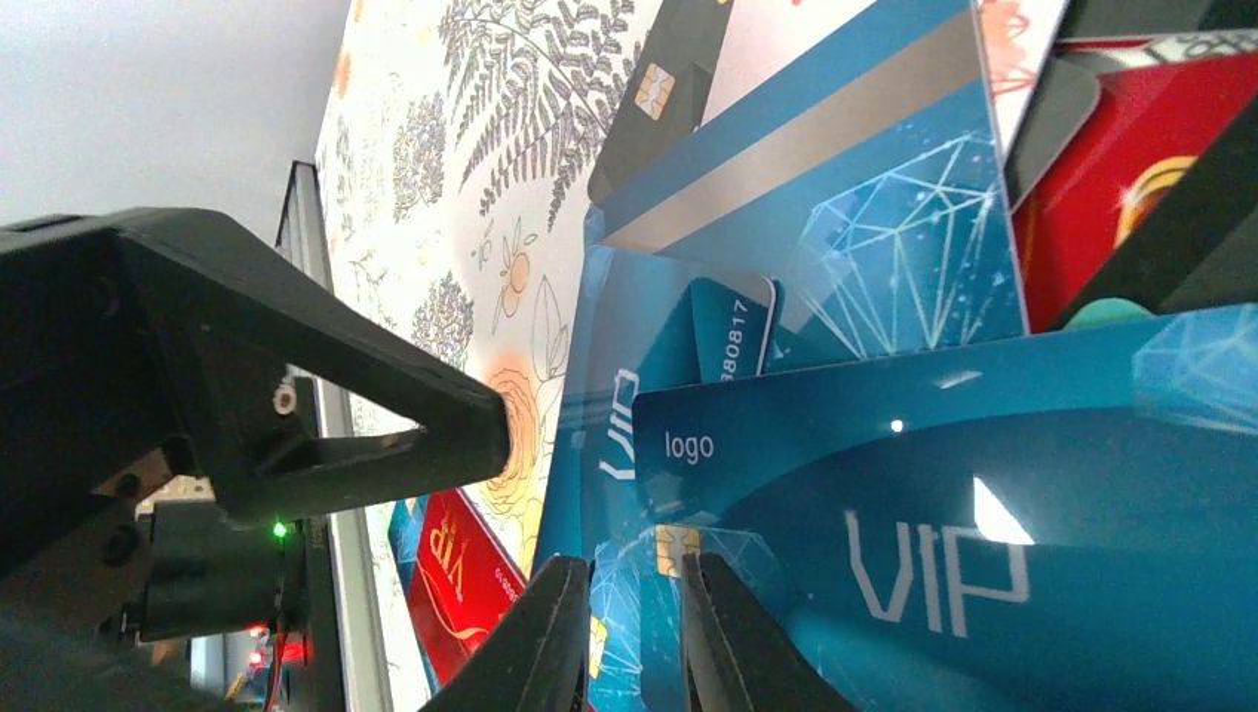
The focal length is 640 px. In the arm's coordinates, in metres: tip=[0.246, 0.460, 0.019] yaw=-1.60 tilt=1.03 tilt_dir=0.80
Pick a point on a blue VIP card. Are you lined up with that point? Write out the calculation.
Blue VIP card: pixel (831, 192)
Spot straight below the gripper: (644, 588)
Offset right in the image ≈ 0.030 m
Offset up in the image ≈ 0.054 m
Image right, in the arm's axes = (cos(yaw), sin(yaw)) = (cos(-1.60), sin(-1.60)) = (-0.029, -1.000)
Image up, in the arm's axes = (-sin(yaw), cos(yaw)) = (1.000, -0.029)
Move = offset right × image right + offset up × image up = 0.030 × (-0.029, -1.000) + 0.054 × (1.000, -0.029) = (0.053, -0.032) m
Target = tip + move = (0.246, 0.460) + (0.053, -0.032) = (0.299, 0.428) m
Length of the move = √(0.053² + (-0.032)²) = 0.062 m
Lined up (within 0.02 m)? 0.062 ≥ 0.02, so no
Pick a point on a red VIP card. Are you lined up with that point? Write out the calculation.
Red VIP card: pixel (1168, 107)
Spot straight below the gripper: (644, 588)
Offset right in the image ≈ 0.066 m
Offset up in the image ≈ 0.050 m
Image right, in the arm's axes = (cos(yaw), sin(yaw)) = (cos(-1.60), sin(-1.60)) = (-0.029, -1.000)
Image up, in the arm's axes = (-sin(yaw), cos(yaw)) = (1.000, -0.029)
Move = offset right × image right + offset up × image up = 0.066 × (-0.029, -1.000) + 0.050 × (1.000, -0.029) = (0.048, -0.067) m
Target = tip + move = (0.246, 0.460) + (0.048, -0.067) = (0.294, 0.393) m
Length of the move = √(0.048² + (-0.067)²) = 0.082 m
Lined up (within 0.02 m)? 0.082 ≥ 0.02, so no
